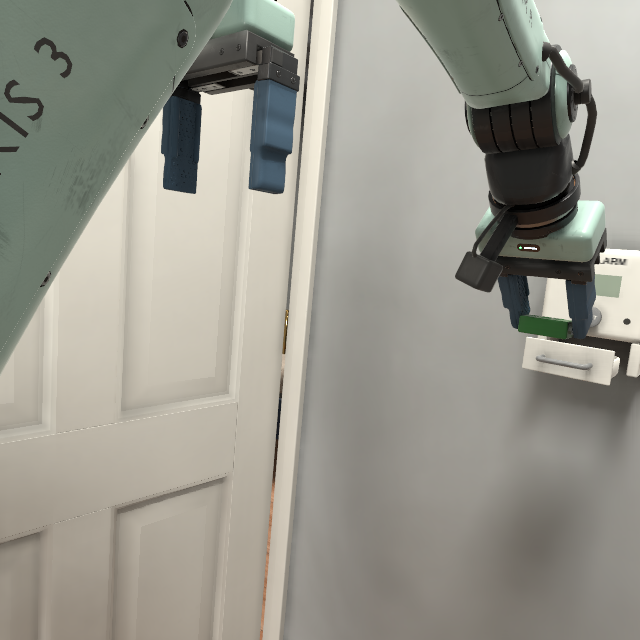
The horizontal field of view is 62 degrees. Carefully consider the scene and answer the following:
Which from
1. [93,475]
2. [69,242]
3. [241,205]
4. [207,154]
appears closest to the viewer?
[69,242]

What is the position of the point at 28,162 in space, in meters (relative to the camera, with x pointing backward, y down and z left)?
(-0.109, -0.032, 0.060)

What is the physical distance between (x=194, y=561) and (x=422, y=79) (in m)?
0.943

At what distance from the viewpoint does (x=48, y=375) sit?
29.81 inches

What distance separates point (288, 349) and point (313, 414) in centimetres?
13.6

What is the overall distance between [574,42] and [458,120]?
0.179 m

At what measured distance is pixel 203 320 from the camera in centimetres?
92.8

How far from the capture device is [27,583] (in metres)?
0.784

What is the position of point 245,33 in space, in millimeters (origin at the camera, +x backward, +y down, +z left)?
(-362, -195, 51)

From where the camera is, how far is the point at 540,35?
1.035ft

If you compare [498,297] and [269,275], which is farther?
[269,275]

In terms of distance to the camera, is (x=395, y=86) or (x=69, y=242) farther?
(x=395, y=86)

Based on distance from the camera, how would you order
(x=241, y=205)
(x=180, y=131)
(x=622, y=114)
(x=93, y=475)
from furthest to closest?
(x=241, y=205) > (x=93, y=475) > (x=622, y=114) > (x=180, y=131)

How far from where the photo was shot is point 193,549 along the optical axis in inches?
38.97

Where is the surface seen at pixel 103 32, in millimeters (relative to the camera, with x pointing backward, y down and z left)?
(-112, -61, 46)

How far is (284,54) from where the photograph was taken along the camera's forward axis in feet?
1.218

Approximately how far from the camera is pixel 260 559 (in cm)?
111.6

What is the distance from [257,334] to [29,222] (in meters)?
0.907

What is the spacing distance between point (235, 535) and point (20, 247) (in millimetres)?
1047

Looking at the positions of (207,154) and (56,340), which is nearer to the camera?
(56,340)

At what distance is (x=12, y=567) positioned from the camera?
761 millimetres

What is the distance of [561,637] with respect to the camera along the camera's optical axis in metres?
0.757

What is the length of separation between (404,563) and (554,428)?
1.201 feet
